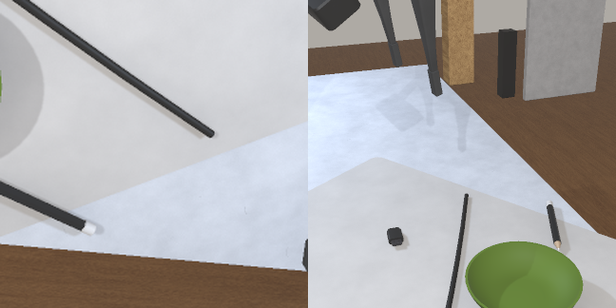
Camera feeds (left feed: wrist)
Please report the distance between the lens and the spot at x=281, y=68.
[A] 40.9 centimeters [B] 26.4 centimeters [C] 17.0 centimeters
[A]
Please report the distance between the lens and the pencil at x=35, y=204.
[A] 72.1 centimeters [B] 42.0 centimeters [C] 212.8 centimeters [D] 123.9 centimeters
[B]
Please report the distance between the lens and the spot at x=133, y=125.
[A] 40.9 centimeters [B] 69.2 centimeters
[A]
Please report the distance between the lens and the spot at x=265, y=56.
[A] 335.6 centimeters [B] 40.0 centimeters [C] 81.3 centimeters [D] 165.2 centimeters
[B]
Please report the distance between the lens and the spot at x=157, y=172.
[A] 189.0 centimeters [B] 91.4 centimeters [C] 44.2 centimeters [D] 21.4 centimeters
[C]
Please report the distance between the lens and the spot at x=278, y=120.
[A] 22.9 centimeters [B] 43.9 centimeters [C] 11.9 centimeters [D] 6.2 centimeters
[B]
Work out how far the spot at x=8, y=208 is from the camera's viewpoint.
[A] 23.2 centimeters [B] 42.9 centimeters
[B]
What distance separates the spot at x=12, y=20 from the camera?
[A] 33.8 centimeters [B] 17.8 centimeters
[A]
